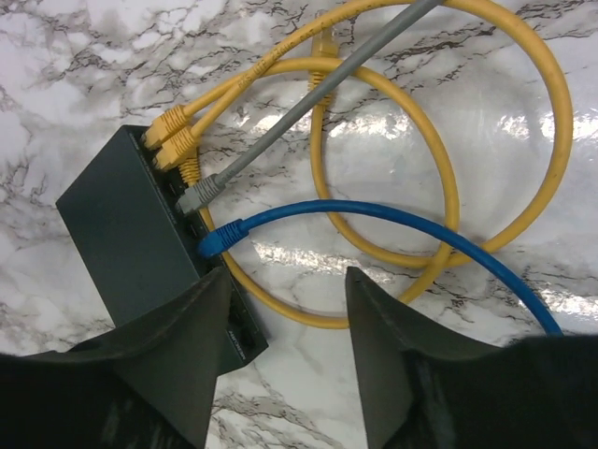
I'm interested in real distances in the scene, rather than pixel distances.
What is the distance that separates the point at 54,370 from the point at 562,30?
19.6 cm

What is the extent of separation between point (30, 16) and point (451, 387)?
0.372 meters

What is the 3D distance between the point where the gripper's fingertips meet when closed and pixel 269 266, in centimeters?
7.7

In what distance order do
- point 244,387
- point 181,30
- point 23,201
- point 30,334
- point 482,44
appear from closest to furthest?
point 482,44 < point 181,30 < point 244,387 < point 23,201 < point 30,334

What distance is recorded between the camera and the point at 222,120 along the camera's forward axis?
0.727 feet

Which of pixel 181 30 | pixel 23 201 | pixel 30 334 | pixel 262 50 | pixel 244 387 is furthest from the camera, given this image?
pixel 30 334

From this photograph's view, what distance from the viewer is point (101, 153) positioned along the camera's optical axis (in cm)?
22.9

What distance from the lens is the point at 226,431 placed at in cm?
26.4

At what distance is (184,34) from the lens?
22.3 centimetres

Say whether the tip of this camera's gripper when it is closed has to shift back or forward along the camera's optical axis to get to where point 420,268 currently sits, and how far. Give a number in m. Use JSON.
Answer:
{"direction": "forward", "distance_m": 0.038}

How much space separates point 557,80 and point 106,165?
234mm

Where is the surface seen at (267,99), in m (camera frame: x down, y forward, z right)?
(-0.072, 0.207, -0.019)

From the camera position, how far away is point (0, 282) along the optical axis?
0.363 metres

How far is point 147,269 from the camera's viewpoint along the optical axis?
0.228 metres

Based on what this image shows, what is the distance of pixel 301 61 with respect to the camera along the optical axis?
177 millimetres

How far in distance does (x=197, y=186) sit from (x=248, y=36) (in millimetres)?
89

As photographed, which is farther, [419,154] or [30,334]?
[30,334]

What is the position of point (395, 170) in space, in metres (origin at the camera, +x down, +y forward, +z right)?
(-0.028, 0.184, 0.047)

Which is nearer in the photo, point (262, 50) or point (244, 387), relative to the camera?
point (262, 50)

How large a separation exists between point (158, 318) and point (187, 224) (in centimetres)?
13.5

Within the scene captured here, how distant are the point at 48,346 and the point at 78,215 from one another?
17.6 centimetres

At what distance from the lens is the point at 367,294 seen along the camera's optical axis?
4.27 inches

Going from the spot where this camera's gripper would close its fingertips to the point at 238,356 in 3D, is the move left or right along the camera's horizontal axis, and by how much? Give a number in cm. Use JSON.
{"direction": "left", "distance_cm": 2.9}

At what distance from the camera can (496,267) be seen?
0.152 m

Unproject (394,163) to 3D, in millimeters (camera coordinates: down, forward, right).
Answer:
(-32, 183, 47)

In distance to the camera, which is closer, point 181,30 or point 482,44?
point 482,44

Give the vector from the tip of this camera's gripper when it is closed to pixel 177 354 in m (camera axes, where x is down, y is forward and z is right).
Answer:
(0.010, -0.065, -0.023)
